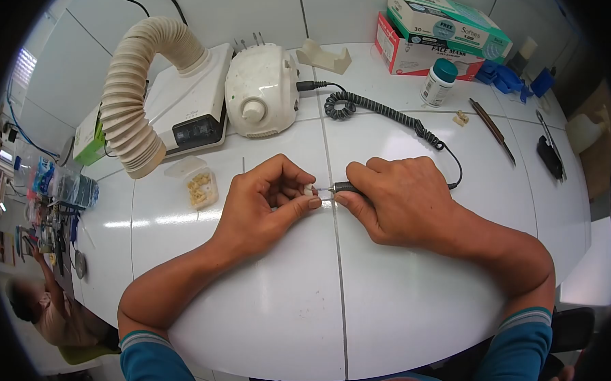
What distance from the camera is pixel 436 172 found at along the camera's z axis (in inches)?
7.96

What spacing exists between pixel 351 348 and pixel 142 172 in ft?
1.134

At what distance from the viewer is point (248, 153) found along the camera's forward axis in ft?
1.012

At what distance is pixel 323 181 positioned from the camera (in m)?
0.281

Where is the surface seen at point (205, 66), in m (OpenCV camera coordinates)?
(-0.168, -0.211, 0.279)

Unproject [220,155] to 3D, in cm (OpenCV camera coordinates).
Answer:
(-13.6, -5.6, 31.3)

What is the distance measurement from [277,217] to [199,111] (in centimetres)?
19.6

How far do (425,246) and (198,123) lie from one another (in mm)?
328

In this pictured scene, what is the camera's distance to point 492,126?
254mm

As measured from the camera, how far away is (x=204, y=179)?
300mm

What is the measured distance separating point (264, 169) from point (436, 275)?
0.260m

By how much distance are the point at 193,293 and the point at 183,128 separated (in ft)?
0.800

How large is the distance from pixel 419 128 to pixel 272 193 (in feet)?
0.761

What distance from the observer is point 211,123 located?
0.266 m

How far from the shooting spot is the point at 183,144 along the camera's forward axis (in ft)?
0.925

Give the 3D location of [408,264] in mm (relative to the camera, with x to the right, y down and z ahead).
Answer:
(134, 95, 236)

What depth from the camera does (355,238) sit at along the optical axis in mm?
258

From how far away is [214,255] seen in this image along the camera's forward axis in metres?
0.213
